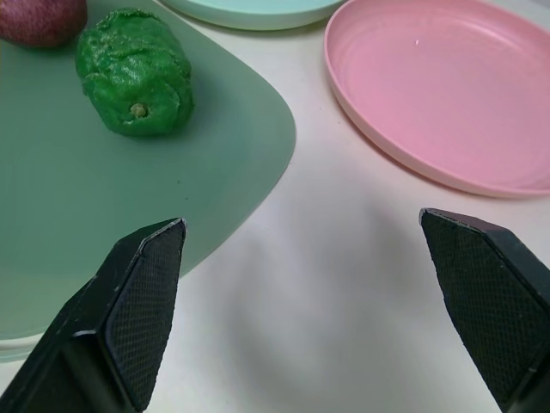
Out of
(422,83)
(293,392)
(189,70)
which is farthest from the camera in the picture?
(422,83)

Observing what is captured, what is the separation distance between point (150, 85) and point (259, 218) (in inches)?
3.24

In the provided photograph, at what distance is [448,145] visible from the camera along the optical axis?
219 millimetres

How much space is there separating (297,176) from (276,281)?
64mm

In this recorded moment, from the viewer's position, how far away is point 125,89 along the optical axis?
6.05 inches

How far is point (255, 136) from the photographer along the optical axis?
0.206 m

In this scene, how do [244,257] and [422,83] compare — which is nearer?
[244,257]

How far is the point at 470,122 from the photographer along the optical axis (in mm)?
235

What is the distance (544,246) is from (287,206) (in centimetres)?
15.1

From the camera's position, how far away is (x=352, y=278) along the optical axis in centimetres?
16.9

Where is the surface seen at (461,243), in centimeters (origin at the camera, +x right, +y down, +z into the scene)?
(4.6, 0.9, 8.1)

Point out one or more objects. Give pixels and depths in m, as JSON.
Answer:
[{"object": "green ball", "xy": [136, 71], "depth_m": 0.154}]

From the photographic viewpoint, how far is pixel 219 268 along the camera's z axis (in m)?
0.161

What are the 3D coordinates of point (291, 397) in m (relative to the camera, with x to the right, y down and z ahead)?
(0.009, 0.078, 0.138)

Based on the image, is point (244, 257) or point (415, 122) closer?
point (244, 257)

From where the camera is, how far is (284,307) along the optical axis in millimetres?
157

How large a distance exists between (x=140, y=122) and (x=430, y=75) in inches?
8.58

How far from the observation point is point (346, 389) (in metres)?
0.140
